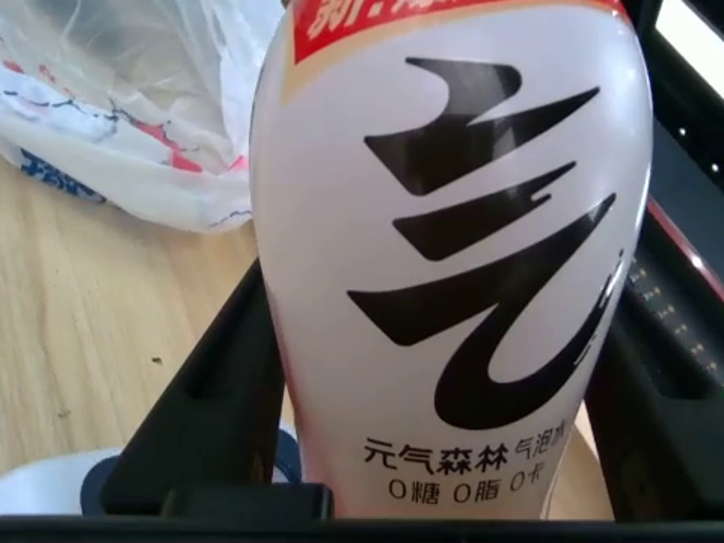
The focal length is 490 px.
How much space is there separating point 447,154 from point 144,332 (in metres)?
0.252

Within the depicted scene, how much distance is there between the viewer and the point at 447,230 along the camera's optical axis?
0.065 metres

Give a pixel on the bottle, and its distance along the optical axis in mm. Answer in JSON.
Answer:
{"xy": [457, 258], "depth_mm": 66}

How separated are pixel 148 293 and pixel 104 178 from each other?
0.069 metres

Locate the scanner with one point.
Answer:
(49, 506)

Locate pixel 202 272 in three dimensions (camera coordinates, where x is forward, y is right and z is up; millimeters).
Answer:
(361, -114, -1)

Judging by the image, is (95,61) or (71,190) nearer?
(71,190)

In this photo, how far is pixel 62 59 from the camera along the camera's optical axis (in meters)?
0.365

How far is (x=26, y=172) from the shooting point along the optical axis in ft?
0.880

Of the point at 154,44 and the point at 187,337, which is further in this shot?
the point at 154,44

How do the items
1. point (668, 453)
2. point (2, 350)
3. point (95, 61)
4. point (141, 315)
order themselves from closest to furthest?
point (668, 453), point (2, 350), point (141, 315), point (95, 61)

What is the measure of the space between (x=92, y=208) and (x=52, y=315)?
3.65 inches

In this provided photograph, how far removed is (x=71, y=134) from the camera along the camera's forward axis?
24.8 centimetres

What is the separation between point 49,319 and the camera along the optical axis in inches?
8.90

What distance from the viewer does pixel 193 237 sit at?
38.1 centimetres

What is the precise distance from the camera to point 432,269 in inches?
2.64

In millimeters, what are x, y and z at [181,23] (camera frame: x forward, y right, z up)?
(412, -147, 204)

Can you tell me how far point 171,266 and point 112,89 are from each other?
0.173m

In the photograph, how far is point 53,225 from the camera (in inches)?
10.37
